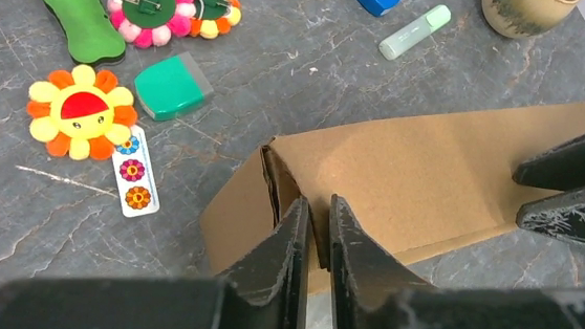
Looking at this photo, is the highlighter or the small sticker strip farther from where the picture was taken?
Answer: The highlighter
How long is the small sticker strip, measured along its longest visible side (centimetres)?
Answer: Roughly 5.7 centimetres
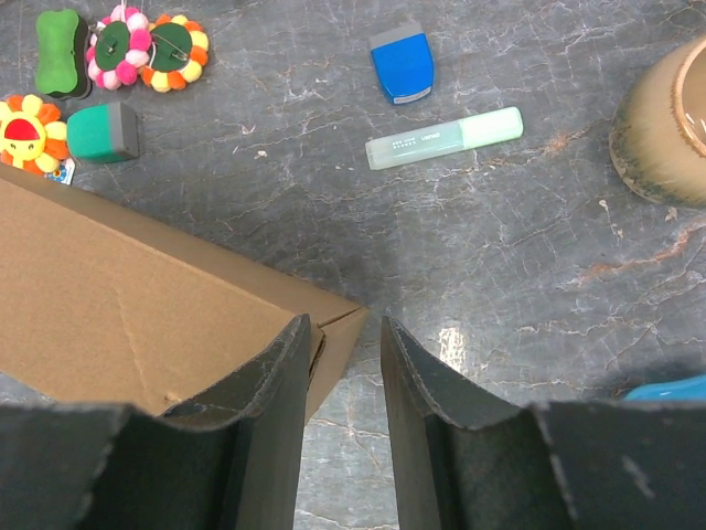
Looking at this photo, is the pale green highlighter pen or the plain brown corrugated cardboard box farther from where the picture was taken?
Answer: The pale green highlighter pen
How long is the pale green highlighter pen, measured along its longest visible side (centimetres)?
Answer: Roughly 11.6 centimetres
